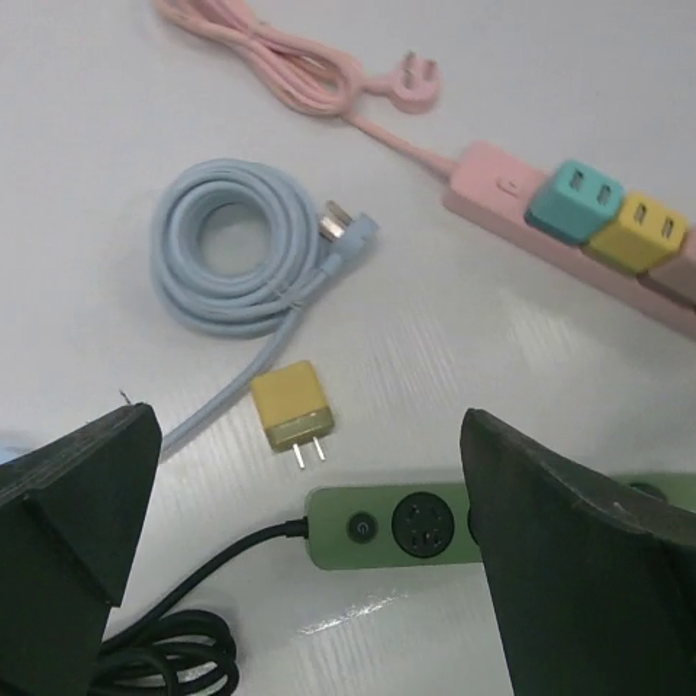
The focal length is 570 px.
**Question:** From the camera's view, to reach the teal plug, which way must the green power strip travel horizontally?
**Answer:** right

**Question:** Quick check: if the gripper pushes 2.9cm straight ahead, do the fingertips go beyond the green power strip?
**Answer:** no

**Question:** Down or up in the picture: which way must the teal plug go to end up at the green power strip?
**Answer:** down

